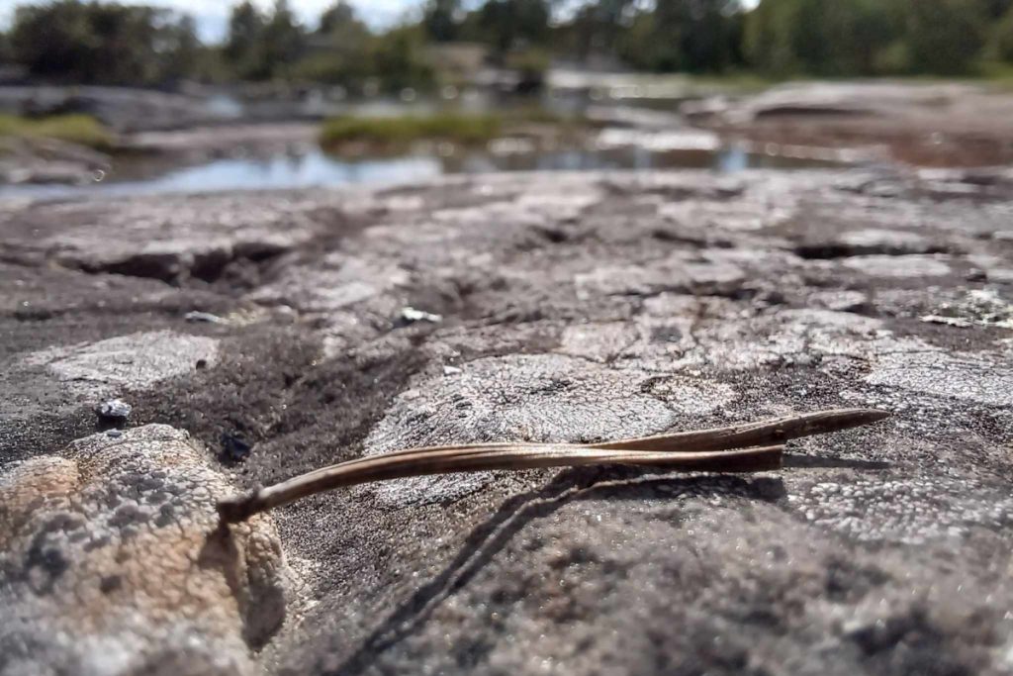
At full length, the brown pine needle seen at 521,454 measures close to 4 centimeters.
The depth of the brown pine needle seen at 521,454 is 7 centimeters.
